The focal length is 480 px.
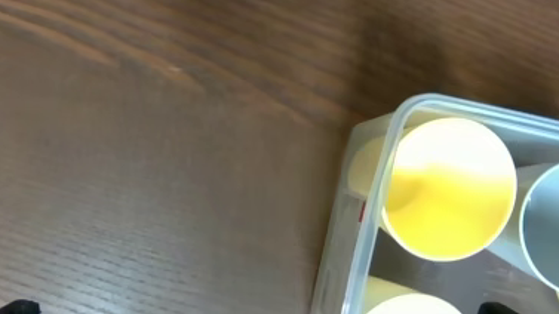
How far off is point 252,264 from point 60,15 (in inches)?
8.17

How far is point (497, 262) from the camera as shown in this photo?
0.365 metres

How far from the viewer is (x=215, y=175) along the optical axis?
1.061ft

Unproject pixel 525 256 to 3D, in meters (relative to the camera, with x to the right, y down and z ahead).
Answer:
(0.131, 0.054, 0.265)

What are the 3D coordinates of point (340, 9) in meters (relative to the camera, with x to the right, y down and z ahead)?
(0.042, -0.102, 0.337)

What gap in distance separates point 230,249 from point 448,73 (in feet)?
0.655

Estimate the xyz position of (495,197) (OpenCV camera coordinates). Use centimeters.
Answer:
(12.0, 2.3, 27.4)

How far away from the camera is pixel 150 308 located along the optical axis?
1.041 ft

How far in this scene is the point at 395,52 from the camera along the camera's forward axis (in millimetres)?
346

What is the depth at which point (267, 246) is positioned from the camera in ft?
1.088

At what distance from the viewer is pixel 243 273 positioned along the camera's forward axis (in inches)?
12.96

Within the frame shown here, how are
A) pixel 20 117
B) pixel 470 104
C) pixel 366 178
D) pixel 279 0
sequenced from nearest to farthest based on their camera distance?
pixel 470 104 < pixel 366 178 < pixel 20 117 < pixel 279 0

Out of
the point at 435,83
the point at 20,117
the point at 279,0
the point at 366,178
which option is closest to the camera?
the point at 366,178

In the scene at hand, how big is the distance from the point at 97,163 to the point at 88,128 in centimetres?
2.4

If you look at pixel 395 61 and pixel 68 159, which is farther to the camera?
pixel 395 61

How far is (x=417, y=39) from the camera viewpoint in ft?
1.144

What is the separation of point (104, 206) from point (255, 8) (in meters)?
0.167

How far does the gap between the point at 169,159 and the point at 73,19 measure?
109mm

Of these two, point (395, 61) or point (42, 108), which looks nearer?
point (42, 108)

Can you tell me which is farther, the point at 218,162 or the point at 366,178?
the point at 218,162

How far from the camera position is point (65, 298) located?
30.7cm

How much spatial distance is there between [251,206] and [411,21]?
0.568 ft

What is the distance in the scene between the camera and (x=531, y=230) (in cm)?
33.3
